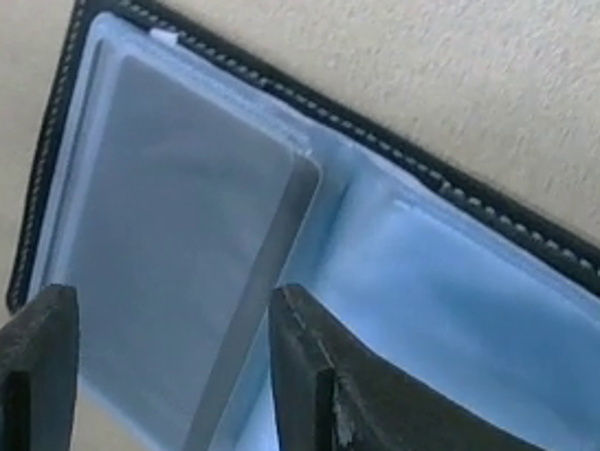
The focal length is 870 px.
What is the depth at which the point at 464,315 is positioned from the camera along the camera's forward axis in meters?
0.162

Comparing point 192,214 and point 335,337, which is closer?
point 335,337

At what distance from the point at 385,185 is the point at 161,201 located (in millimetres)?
52

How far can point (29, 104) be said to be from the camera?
0.744 ft

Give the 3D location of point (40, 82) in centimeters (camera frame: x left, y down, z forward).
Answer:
(6.9, -3.8, 22.3)

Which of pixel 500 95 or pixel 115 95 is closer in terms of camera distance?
pixel 500 95

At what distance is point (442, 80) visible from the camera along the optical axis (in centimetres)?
16.3

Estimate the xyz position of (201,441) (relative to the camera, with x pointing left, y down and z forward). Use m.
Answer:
(0.024, 0.051, 0.203)

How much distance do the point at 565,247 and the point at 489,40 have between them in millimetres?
38

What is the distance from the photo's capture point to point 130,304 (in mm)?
203

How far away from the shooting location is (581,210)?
156 mm

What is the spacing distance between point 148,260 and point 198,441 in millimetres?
45

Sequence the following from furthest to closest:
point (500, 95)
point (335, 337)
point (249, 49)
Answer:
point (249, 49) → point (500, 95) → point (335, 337)

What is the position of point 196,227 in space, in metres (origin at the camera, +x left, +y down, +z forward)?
(0.023, 0.000, 0.187)

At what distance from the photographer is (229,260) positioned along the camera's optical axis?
7.26 inches

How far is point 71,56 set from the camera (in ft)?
0.663

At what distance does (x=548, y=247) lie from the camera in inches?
6.10

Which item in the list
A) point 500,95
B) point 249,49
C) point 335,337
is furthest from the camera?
point 249,49

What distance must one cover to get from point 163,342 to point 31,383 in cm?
10.5

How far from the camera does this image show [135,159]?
0.629 feet

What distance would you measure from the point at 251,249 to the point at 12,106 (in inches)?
3.69

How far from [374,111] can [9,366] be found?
0.096 metres

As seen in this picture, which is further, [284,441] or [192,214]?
[192,214]
